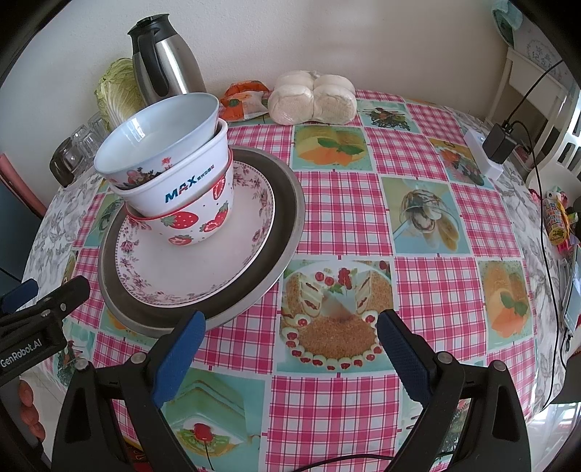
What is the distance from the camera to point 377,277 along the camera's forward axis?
0.216 metres

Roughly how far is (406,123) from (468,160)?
0.139 meters

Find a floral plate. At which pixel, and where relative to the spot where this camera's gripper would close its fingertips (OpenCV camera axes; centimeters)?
(174,268), offset (-11.5, -1.7, 6.9)

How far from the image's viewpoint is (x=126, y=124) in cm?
14.5

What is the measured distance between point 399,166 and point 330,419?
12.82 inches

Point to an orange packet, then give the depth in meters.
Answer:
(243, 98), 0.331 meters

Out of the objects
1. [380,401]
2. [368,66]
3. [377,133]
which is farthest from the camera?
[368,66]

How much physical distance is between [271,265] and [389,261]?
5.25 inches

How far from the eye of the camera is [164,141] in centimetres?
15.8

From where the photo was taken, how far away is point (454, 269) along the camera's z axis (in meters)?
0.208

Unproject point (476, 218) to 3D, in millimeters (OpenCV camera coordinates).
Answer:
(269, -44, 234)

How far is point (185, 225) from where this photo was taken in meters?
0.166

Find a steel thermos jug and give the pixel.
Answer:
(163,61)

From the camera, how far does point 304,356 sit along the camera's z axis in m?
0.187

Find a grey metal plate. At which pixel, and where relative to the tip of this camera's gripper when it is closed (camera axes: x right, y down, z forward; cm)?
[287,203], offset (-0.3, -7.7, 6.6)

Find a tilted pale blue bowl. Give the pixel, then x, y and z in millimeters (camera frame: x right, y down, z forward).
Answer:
[159, 145], at (-116, -92, 157)

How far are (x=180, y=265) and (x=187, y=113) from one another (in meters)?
0.145

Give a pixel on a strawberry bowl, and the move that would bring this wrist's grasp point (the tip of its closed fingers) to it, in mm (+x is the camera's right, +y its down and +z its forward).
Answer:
(203,221), offset (-73, -60, 45)

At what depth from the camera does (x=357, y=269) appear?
22.1 centimetres

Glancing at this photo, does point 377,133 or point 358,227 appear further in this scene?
point 377,133

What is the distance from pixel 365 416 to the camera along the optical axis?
6.04 inches

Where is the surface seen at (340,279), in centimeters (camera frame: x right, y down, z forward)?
(5.1, 3.1, 21.8)

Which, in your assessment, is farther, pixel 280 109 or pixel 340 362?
pixel 280 109
